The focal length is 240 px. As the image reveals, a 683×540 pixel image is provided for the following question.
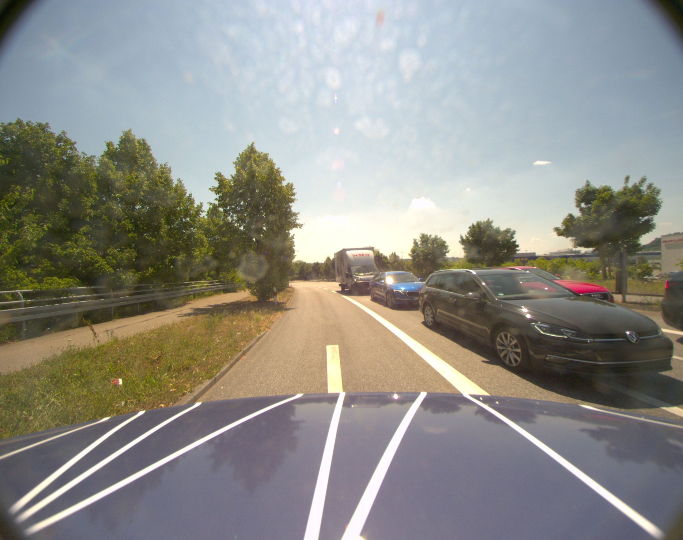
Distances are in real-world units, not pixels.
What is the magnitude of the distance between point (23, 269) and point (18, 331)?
2613 millimetres

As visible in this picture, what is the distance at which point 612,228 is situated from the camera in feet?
59.3

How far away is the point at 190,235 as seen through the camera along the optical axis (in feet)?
43.1

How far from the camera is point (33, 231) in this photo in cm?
686

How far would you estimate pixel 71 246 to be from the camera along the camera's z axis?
8038mm

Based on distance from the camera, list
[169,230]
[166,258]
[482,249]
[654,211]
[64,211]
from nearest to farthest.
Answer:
[64,211] < [166,258] < [169,230] < [654,211] < [482,249]

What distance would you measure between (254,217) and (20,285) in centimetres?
820

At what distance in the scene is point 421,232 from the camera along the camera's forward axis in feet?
149

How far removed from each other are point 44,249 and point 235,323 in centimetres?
614

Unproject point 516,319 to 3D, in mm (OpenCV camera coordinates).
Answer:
(2497, 680, 3457)

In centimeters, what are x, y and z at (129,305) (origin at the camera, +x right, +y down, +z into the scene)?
(-830, 129, 934)

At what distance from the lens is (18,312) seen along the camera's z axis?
598 centimetres

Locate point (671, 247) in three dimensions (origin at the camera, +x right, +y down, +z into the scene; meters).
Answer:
(99.10, -7.46, 72.27)

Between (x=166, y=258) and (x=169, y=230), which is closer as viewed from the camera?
(x=166, y=258)

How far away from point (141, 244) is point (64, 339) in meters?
5.57

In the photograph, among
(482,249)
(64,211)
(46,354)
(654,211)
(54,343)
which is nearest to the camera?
(46,354)

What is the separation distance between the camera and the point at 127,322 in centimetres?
866

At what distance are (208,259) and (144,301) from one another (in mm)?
9885

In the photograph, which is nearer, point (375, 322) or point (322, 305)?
point (375, 322)

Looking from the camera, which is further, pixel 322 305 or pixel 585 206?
pixel 585 206

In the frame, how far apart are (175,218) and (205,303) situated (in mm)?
4944

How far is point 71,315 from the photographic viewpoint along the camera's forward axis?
278 inches

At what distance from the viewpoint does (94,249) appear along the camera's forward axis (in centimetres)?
852
